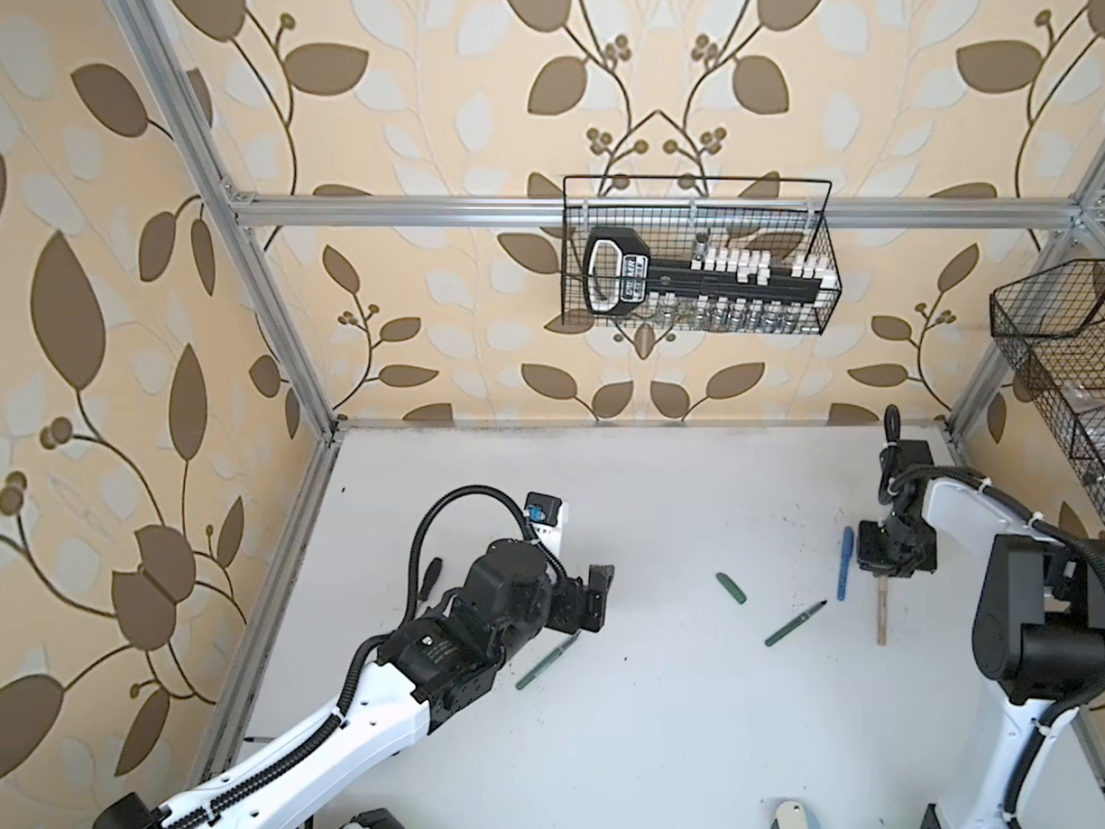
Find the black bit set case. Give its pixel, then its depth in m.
(712, 288), 0.846 m
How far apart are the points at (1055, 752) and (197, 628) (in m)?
0.991
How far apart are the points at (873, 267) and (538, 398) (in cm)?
59.5
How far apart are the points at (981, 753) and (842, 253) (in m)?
0.712
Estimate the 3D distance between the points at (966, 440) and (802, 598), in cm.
53.0
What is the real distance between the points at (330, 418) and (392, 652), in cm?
82.3
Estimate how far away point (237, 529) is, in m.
1.004
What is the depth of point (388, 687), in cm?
52.3
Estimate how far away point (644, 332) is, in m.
1.106
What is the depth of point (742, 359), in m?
1.148
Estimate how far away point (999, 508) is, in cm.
64.4
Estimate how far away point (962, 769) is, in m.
0.641
